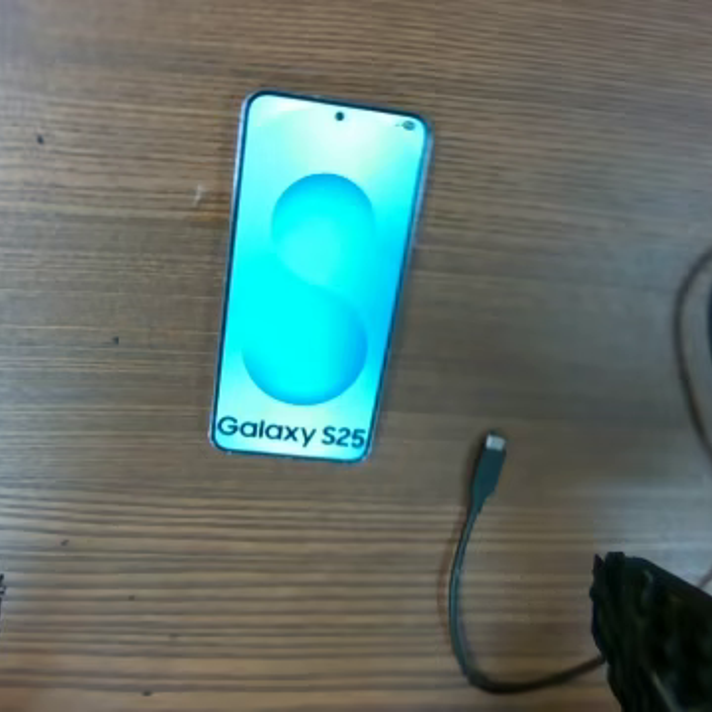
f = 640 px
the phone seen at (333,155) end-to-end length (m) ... 0.144
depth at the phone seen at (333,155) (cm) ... 23.8
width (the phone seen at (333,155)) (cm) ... 6.8
